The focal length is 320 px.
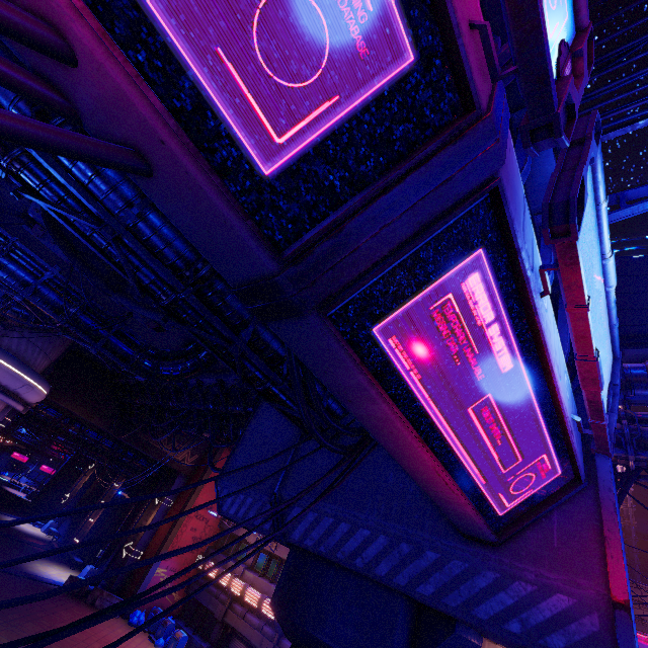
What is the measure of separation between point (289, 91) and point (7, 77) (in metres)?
1.21

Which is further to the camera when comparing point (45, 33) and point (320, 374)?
point (320, 374)

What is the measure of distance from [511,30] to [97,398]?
29.6m

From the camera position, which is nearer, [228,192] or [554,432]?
[228,192]

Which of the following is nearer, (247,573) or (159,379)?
(159,379)

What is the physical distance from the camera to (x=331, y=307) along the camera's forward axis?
207cm

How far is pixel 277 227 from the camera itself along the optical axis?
1.86 meters

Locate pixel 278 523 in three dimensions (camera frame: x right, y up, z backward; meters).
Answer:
(-1.00, -4.46, -7.22)

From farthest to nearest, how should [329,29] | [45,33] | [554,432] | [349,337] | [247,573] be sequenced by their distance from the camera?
[247,573] → [554,432] → [349,337] → [329,29] → [45,33]

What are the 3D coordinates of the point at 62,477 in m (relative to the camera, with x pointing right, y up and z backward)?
(-35.37, -20.73, -43.78)

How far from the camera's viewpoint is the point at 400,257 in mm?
2059

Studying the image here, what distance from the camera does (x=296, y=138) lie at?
169cm

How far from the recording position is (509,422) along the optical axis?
3.42m

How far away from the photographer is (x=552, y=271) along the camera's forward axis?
164 inches

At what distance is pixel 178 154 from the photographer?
1.54 m

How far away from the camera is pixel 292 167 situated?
68.7 inches

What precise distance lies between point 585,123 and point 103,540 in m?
5.04

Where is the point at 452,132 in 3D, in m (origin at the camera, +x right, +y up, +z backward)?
(0.71, 1.07, -1.80)

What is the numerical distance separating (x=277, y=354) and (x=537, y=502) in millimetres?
4762

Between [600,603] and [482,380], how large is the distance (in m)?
3.36

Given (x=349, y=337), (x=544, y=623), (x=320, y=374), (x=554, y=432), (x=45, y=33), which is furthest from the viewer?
(x=544, y=623)

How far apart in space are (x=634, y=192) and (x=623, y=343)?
12072 millimetres

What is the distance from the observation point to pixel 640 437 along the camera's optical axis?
449 inches
